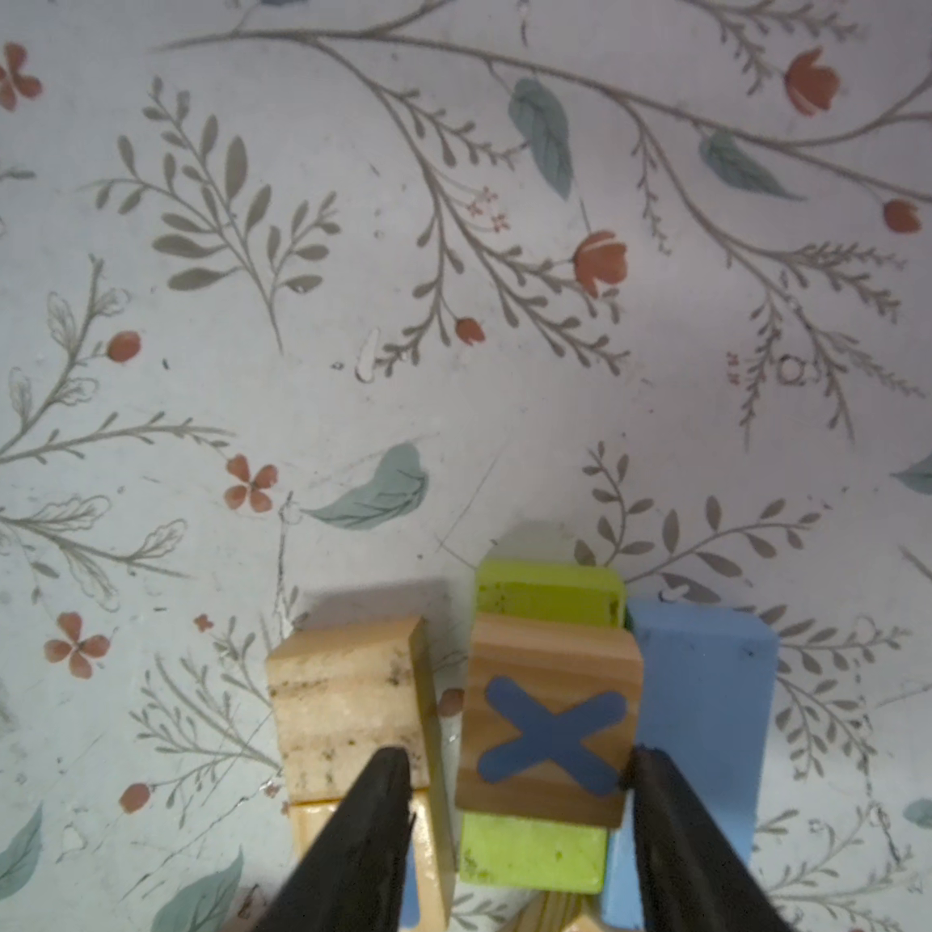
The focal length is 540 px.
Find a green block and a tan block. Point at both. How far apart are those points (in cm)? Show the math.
Green block: at (543, 588), depth ~ 10.6 cm
Tan block: at (347, 697), depth ~ 11.0 cm
Gap in the image plane ~ 4.5 cm
Depth gap = 11.0 - 10.6 = 0.4 cm
Total distance = sqrt(gap in the image plane**2 + depth gap**2) = sqrt(4.5**2 + 0.4**2) = 4.5 cm
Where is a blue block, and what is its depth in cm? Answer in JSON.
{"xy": [707, 672], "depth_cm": 10.7}
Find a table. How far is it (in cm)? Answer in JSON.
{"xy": [506, 335], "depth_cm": 11.6}
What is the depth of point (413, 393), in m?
0.12
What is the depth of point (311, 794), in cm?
11.2
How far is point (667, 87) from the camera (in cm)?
11.1
